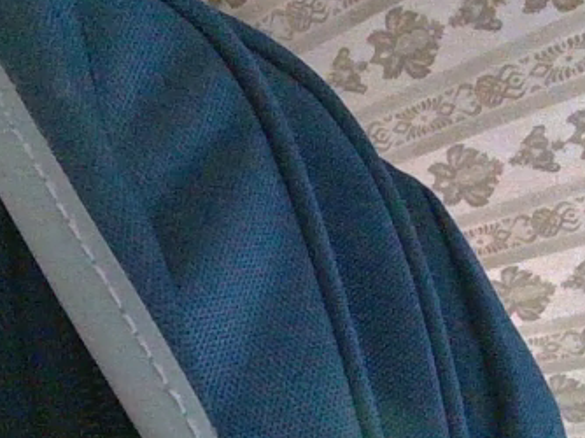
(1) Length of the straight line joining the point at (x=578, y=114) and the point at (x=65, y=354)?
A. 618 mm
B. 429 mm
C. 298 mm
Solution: A
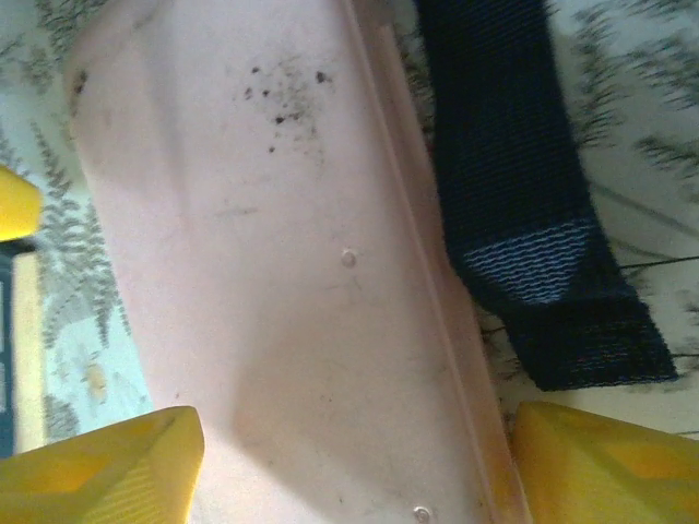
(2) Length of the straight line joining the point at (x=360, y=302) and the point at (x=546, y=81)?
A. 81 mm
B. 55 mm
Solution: B
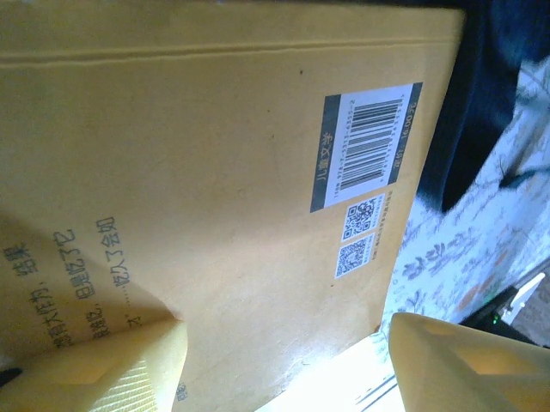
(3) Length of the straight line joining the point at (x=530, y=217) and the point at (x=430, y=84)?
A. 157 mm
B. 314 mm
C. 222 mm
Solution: B
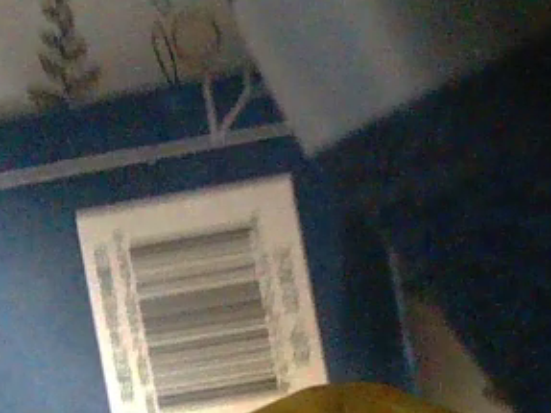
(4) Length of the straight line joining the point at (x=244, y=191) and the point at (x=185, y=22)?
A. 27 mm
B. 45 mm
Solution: A
